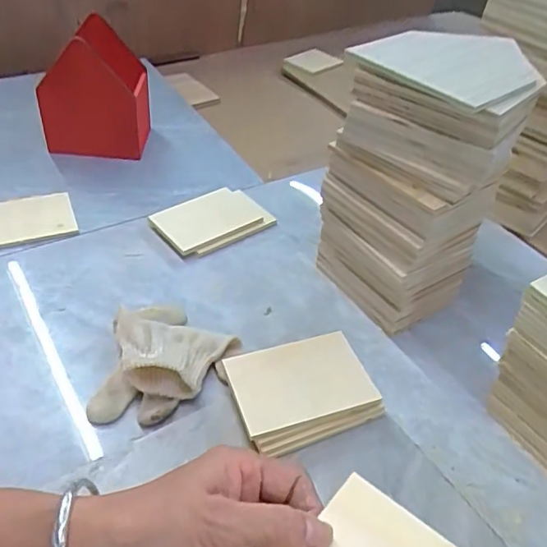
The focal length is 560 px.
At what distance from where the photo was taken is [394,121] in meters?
0.428

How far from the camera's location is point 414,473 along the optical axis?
1.380 ft

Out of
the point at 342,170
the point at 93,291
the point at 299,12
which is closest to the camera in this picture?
the point at 342,170

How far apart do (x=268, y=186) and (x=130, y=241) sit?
7.78 inches

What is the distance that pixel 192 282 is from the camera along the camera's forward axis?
0.567 meters

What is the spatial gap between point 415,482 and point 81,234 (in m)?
0.422

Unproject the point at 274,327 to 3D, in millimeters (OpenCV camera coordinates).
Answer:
(1, 53, 543)

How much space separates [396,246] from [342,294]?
0.381 ft

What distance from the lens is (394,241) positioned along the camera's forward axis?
473mm

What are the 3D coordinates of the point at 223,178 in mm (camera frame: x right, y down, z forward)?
(-63, -120, 705)

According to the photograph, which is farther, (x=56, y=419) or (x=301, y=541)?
(x=56, y=419)

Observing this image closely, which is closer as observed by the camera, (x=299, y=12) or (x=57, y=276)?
(x=57, y=276)

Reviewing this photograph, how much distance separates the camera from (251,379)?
0.449 meters

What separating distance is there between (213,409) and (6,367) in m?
0.184

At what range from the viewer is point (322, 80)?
1.009 metres

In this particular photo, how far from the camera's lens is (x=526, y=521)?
40.7 centimetres

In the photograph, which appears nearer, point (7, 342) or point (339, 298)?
point (7, 342)

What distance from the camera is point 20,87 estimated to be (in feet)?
2.654

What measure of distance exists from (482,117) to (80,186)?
48.4 cm

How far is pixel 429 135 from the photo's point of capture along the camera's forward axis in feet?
1.372

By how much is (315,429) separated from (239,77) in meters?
0.782

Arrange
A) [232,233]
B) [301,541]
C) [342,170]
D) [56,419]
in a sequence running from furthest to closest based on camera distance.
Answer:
[232,233] > [342,170] > [56,419] > [301,541]

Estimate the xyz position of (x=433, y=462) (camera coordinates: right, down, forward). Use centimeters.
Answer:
(12.4, 14.6, 43.0)
